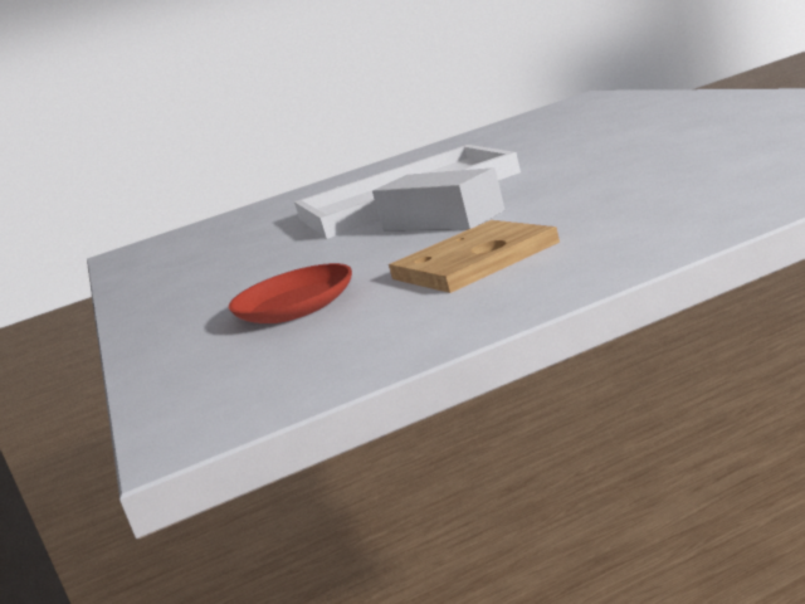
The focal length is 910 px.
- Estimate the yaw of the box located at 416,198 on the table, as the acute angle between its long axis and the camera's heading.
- Approx. 40 degrees.
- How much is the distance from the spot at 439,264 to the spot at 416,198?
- Approx. 178 mm.
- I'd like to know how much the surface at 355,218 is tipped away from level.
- Approx. 90 degrees.
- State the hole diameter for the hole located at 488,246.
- Approx. 29 mm.
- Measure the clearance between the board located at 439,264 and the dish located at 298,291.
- Approx. 31 mm.
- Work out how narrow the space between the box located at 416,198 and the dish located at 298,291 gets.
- Approx. 130 mm.
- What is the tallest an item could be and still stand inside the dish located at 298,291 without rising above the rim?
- Approx. 14 mm.
